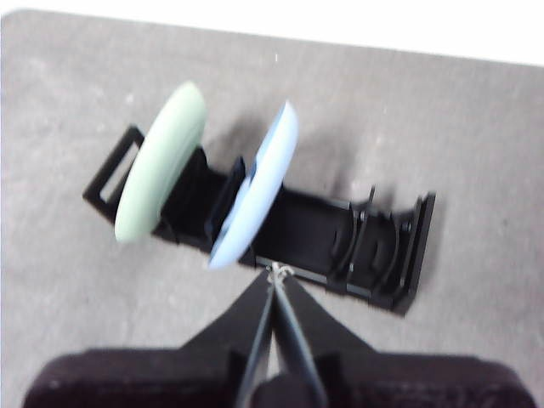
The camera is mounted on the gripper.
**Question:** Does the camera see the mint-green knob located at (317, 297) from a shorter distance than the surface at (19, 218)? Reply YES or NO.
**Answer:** not in this picture

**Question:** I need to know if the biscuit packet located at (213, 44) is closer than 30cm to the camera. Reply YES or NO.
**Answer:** not in this picture

**Question:** So is the surface at (420, 106) further from the camera than 100cm, would you say? Reply YES or NO.
**Answer:** NO

**Question:** What's the distance from my viewpoint to the green plate located at (161, 170)?
**Answer:** 37.0cm

**Question:** Do you see a rack anywhere? Reply YES or NO.
**Answer:** YES

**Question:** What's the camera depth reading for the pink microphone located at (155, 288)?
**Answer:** not in frame

